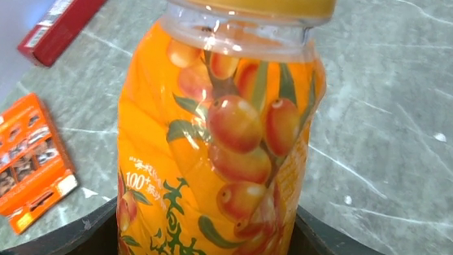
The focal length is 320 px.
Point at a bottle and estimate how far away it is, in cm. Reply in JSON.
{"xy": [224, 91], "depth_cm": 6.6}
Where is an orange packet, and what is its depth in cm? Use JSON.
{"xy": [30, 169], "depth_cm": 40.2}
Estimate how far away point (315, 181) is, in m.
0.31
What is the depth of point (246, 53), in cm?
6.6
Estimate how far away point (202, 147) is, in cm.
6.9
